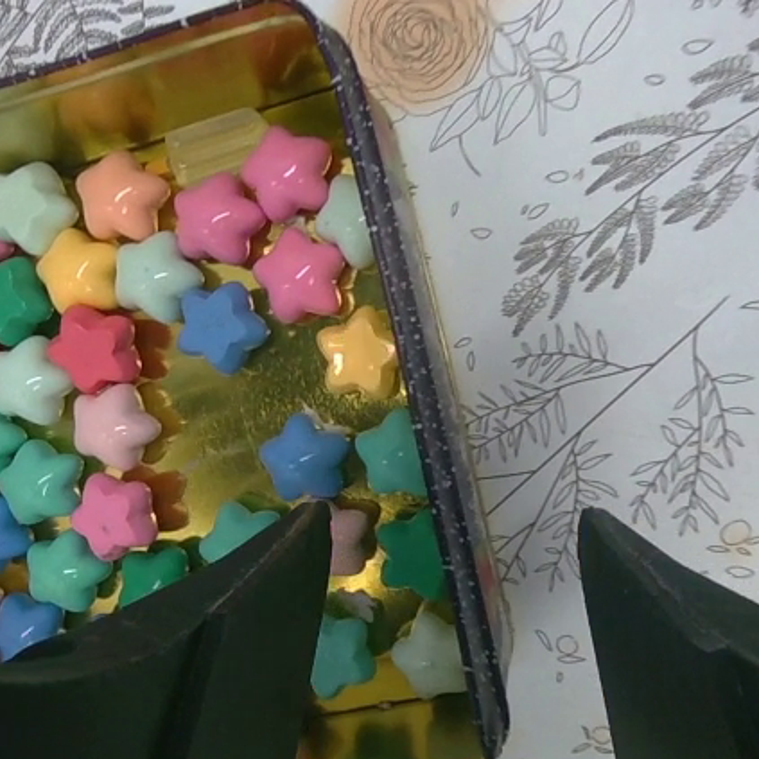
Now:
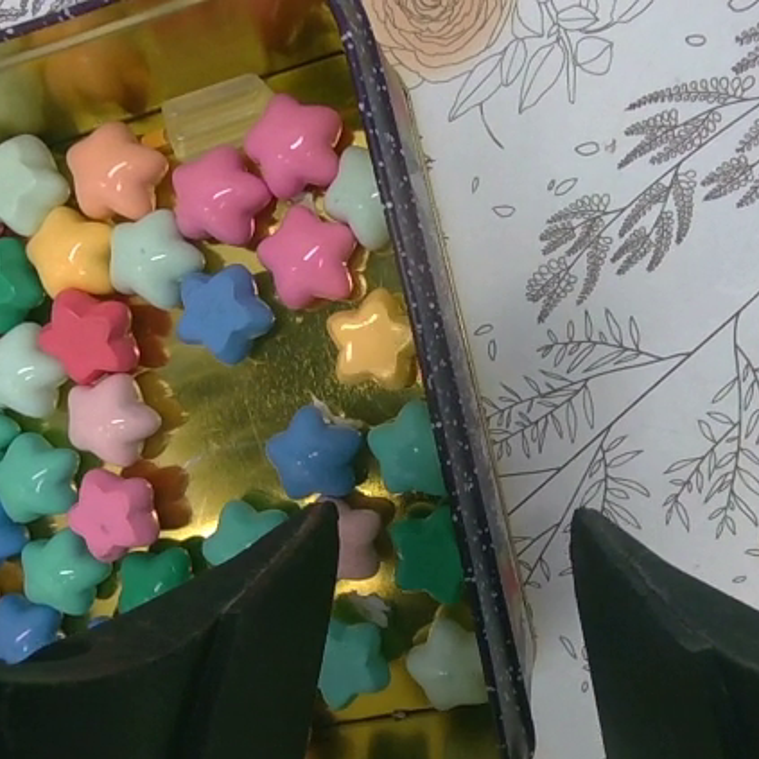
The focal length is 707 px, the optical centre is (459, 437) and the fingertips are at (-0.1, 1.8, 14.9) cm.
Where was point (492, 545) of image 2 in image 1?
[469, 538]
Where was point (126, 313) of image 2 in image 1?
[129, 327]
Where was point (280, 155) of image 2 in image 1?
[274, 182]
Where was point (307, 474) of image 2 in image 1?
[298, 477]
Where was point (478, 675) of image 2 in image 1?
[457, 663]
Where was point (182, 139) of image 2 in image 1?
[183, 166]
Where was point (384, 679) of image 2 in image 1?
[371, 670]
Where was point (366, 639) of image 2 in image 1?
[354, 633]
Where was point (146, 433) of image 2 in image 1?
[147, 439]
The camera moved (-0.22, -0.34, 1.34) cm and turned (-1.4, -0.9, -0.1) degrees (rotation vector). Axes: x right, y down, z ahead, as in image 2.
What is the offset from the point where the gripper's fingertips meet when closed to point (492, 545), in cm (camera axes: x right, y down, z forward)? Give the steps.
In image 1: (469, 538)
Lens distortion: small
With the camera's turn undone = (469, 538) rotated by (1.4, 0.9, 0.1) degrees = (480, 520)
Shift in y = 520 − 545 = -25 px
Pixels from centre = 520 − 437 = 83 px
Depth = (focal length × move down − pixels from centre × move ahead) ÷ shift = (707 × (-0.34) − 83 × 1.34) ÷ (-25) = (-240.38 − 111.22) ÷ (-25) = -351.6 ÷ (-25) = 14.1 cm
Right of the camera = (x − centre x) × depth ÷ focal length = (492 − 459) × 14.1 ÷ 707 = 0.7 cm
Down from the camera = (y − centre y) × depth ÷ focal length = (545 − 437) × 14.1 ÷ 707 = 2.2 cm
Offset = (right, down, depth) − fingertips = (0.7, 2.2, 14.1) − (-0.1, 1.8, 14.9) = (0.8, 0.4, -0.8) cm
Between the fingers? yes
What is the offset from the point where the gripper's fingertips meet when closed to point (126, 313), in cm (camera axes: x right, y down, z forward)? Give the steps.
In image 1: (129, 327)
Lens distortion: small
With the camera's turn undone = (129, 327) rotated by (1.4, 0.9, 0.1) degrees = (141, 310)
Shift in x = 141 − 126 = 15 px
Pixels from centre = 141 − 459 = -318 px
Depth = (focal length × move right − pixels from centre × move ahead) ÷ shift = (707 × (-0.22) − (-318) × 1.34) ÷ 15 = (-155.54 − (-426.12)) ÷ 15 = 270.58 ÷ 15 = 18.0 cm
Right of the camera = (x − centre x) × depth ÷ focal length = (126 − 459) × 18.0 ÷ 707 = -8.5 cm
Down from the camera = (y − centre y) × depth ÷ focal length = (313 − 437) × 18.0 ÷ 707 = -3.2 cm
Offset = (right, down, depth) − fingertips = (-8.5, -3.2, 18.0) − (-0.1, 1.8, 14.9) = (-8.4, -5.0, 3.1) cm
Between the fingers? no
